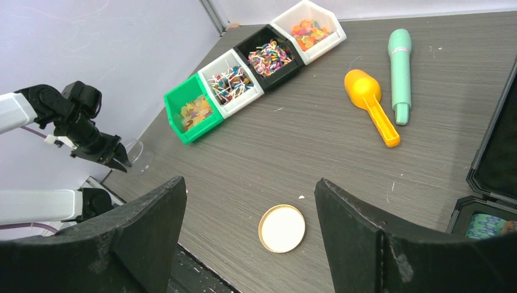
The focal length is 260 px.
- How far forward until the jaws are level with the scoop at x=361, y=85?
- About 13.7 inches.
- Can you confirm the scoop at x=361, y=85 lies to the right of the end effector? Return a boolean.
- True
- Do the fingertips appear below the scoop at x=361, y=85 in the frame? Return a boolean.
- True.
